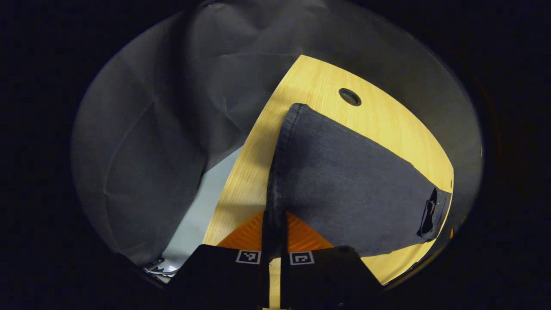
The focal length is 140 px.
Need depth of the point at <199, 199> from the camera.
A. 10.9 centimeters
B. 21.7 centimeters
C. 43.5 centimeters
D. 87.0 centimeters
D
